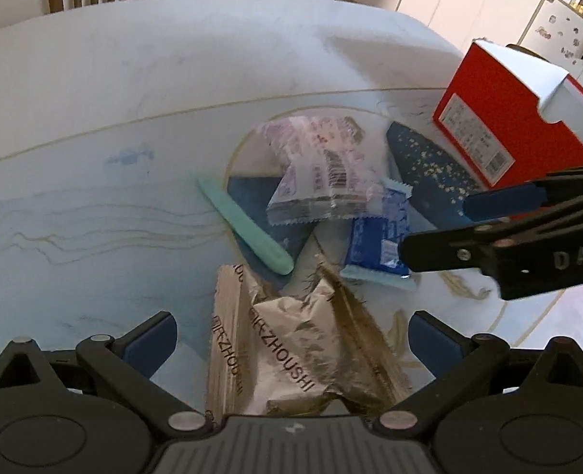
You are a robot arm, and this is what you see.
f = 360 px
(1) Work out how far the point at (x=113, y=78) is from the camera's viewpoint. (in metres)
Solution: 0.293
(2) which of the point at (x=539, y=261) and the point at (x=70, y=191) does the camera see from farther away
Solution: point at (x=70, y=191)
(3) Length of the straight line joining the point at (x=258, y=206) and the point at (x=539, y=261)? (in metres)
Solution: 0.181
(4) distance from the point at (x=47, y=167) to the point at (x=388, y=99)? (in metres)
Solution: 0.344
